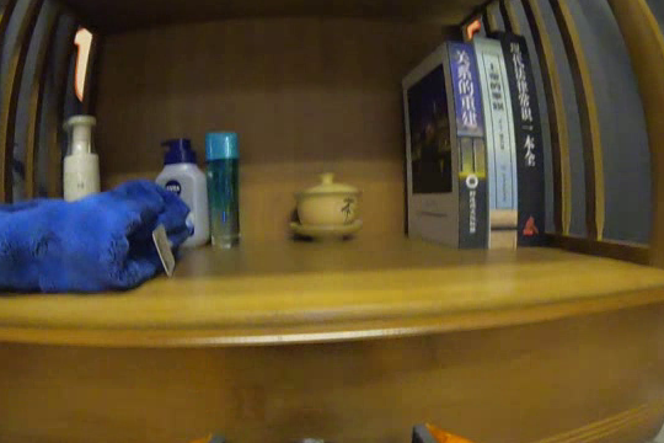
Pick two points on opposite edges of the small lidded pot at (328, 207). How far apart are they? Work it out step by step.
Actual span ≈ 7.6 cm
Edges: (294, 207), (359, 207)
Apparent span = 359 − 294 = 65 px
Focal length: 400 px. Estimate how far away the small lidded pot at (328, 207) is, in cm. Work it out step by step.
Depth = focal length × actual span / apparent span = 400 × 7.6 / 65 = 46.8 cm
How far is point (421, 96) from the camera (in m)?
0.426
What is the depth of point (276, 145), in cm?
52.2
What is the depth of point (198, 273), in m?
0.266
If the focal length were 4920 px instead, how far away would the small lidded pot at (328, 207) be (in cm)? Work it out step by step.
Depth = focal length × actual span / apparent span = 4920 × 7.6 / 65 = 575.3 cm
